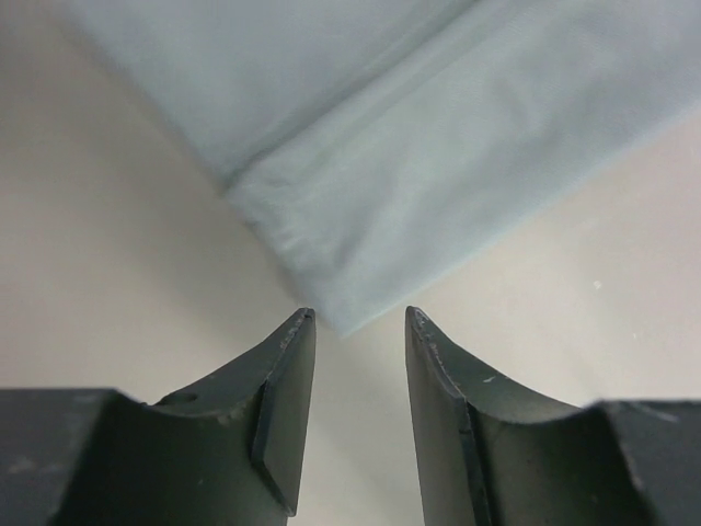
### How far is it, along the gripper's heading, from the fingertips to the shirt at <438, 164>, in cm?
approx. 10.6 cm

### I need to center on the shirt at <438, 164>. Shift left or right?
right

